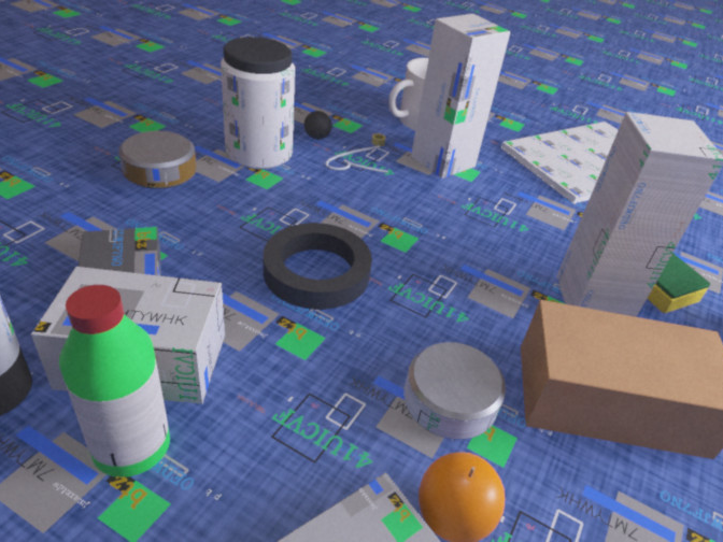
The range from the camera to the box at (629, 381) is 47.4 centimeters.
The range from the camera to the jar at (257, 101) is 71.2 centimeters.
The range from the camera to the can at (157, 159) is 70.7 centimeters.
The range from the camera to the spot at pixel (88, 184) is 71.5 centimeters.
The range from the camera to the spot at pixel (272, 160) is 77.1 centimeters.
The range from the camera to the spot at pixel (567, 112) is 103.0 centimeters.
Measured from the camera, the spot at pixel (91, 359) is 37.3 centimeters away.
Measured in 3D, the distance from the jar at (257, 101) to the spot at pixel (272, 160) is 8.4 centimeters.
